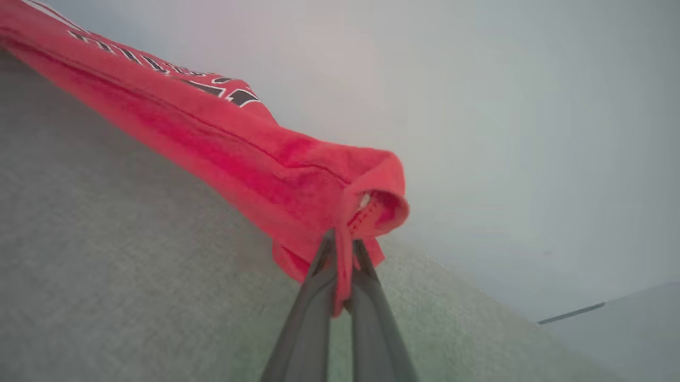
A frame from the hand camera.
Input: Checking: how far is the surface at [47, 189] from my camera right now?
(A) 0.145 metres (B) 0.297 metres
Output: (A) 0.145 metres
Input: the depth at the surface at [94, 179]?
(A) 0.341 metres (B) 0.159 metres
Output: (B) 0.159 metres
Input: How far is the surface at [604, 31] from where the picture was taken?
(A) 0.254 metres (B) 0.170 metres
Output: (B) 0.170 metres
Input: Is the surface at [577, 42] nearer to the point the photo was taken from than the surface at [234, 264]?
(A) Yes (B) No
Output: (B) No
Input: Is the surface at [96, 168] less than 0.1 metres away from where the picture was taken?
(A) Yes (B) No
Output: (B) No
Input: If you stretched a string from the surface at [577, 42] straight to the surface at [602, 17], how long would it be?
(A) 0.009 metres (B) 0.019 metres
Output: (B) 0.019 metres
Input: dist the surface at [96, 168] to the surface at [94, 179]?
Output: 0.009 metres
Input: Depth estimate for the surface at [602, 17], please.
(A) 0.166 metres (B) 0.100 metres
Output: (A) 0.166 metres
